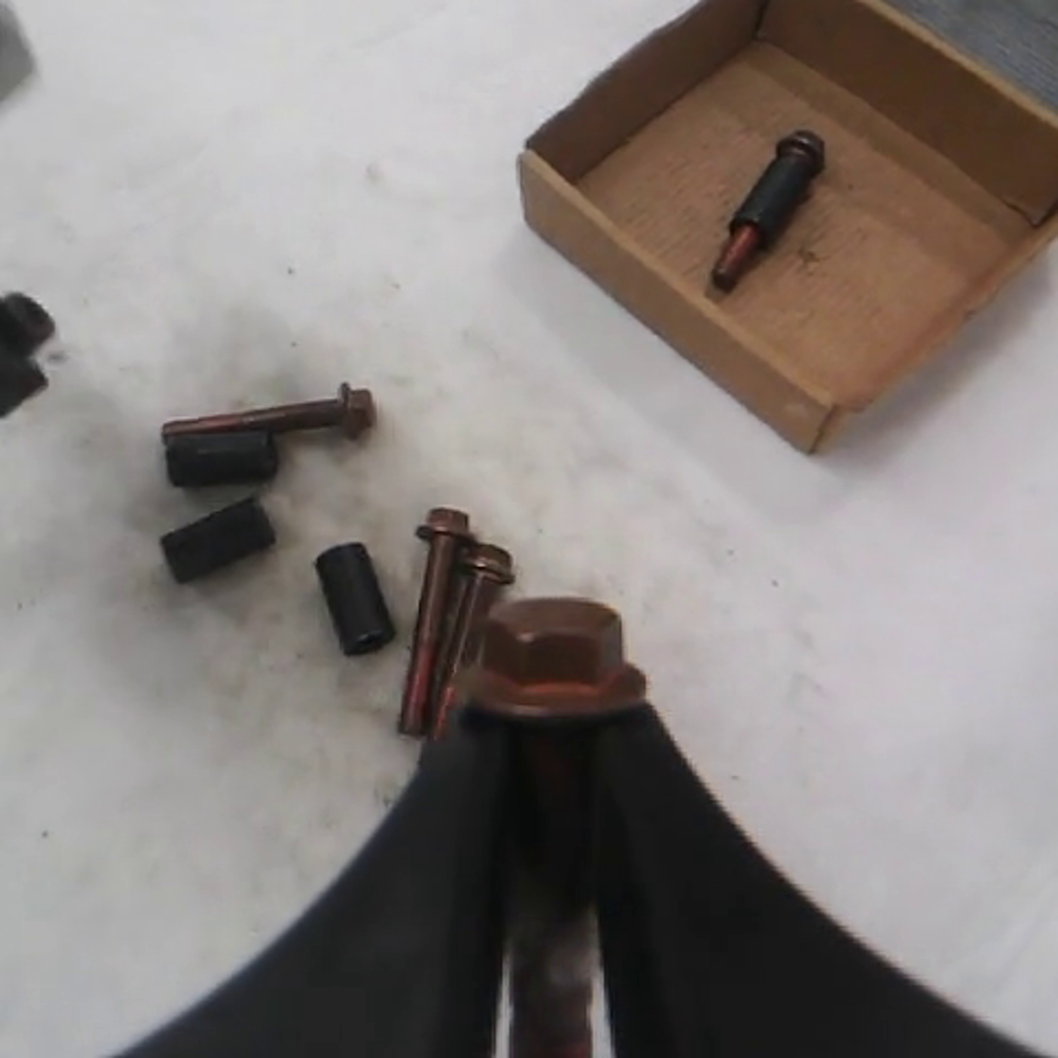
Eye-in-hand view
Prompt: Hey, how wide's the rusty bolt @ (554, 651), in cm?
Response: 1.5 centimetres.

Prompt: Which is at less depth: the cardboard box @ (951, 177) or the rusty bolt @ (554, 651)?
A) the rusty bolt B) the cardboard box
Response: A) the rusty bolt

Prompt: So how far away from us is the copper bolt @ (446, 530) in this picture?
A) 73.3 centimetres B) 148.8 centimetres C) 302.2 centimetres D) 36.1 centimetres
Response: D) 36.1 centimetres

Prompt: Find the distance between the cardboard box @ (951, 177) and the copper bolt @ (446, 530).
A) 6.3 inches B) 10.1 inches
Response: B) 10.1 inches

